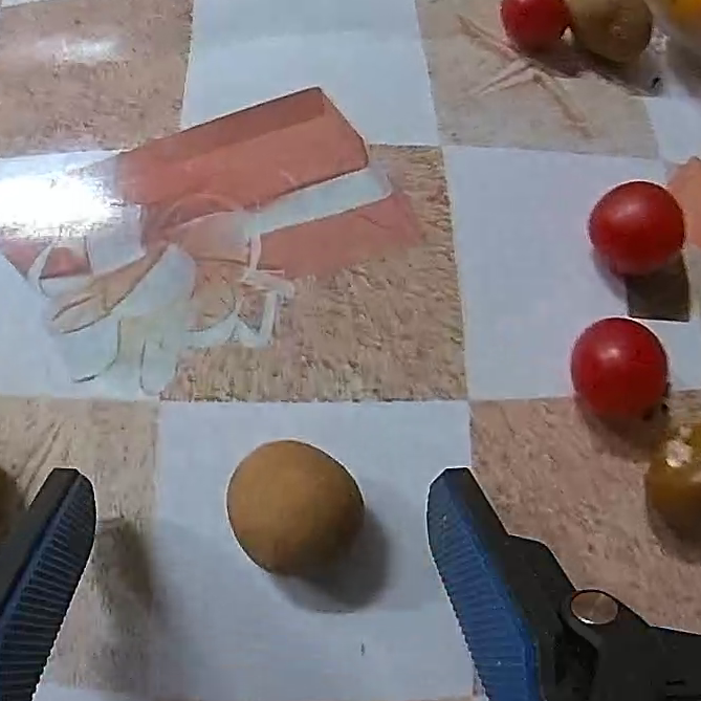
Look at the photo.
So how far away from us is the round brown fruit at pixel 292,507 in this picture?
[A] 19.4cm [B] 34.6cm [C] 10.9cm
[C] 10.9cm
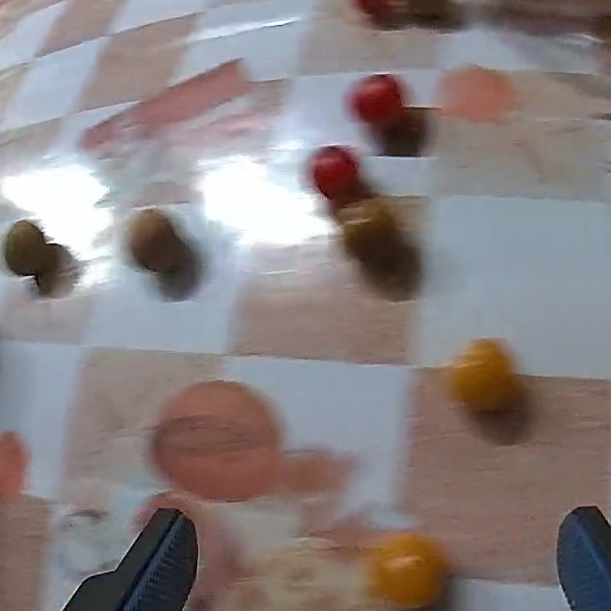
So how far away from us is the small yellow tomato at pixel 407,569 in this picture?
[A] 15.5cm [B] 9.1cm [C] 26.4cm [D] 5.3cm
[A] 15.5cm
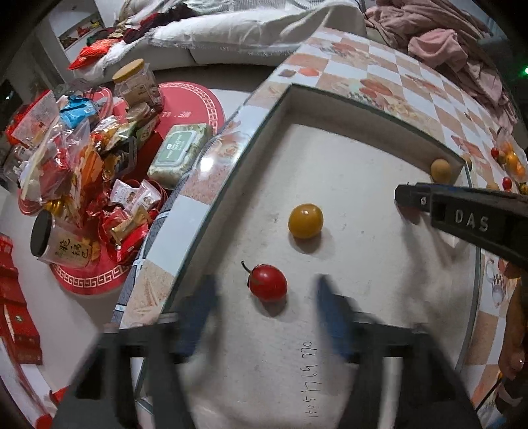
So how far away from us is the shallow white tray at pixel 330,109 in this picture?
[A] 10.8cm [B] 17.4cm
[B] 17.4cm
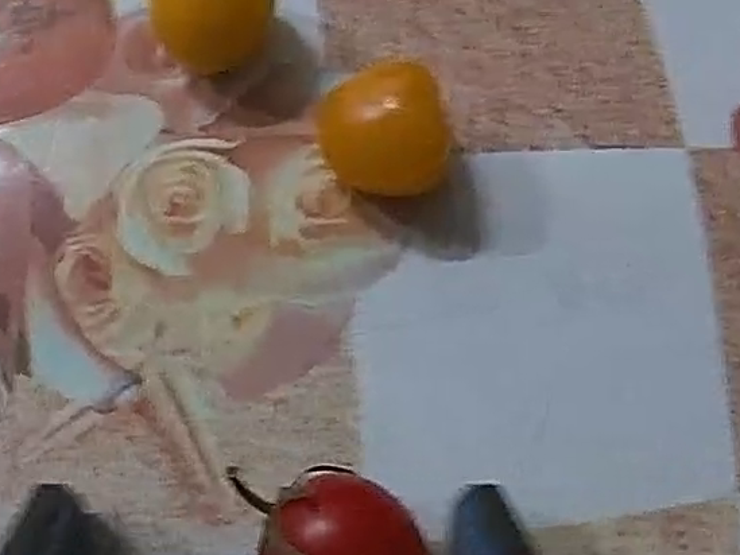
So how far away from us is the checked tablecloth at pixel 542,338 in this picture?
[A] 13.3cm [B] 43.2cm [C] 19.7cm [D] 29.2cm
[A] 13.3cm
